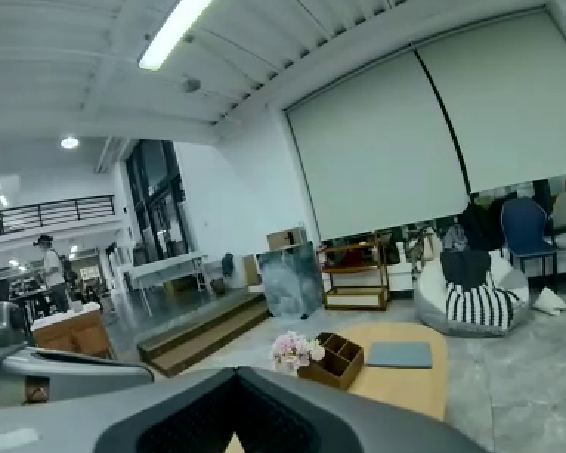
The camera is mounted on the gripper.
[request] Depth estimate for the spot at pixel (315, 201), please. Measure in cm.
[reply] 299.8
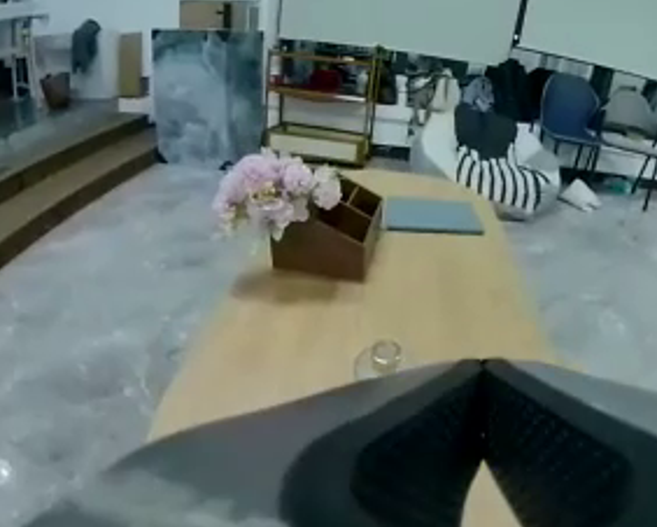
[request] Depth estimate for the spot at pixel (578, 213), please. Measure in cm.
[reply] 179.5
